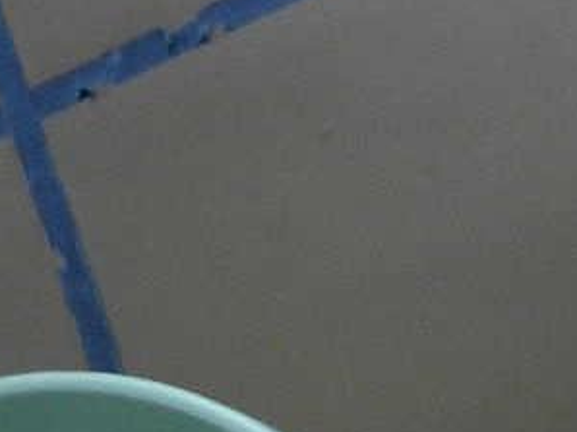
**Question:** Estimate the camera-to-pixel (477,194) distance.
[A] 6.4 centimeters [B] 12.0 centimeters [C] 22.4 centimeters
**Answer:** C

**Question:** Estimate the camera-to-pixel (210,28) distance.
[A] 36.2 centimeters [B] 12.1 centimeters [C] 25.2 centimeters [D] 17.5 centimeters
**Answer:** C

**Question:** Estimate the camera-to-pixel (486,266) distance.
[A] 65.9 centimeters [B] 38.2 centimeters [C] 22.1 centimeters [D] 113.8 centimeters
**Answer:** C

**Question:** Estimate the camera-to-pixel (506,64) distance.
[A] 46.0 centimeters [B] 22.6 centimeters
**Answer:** B

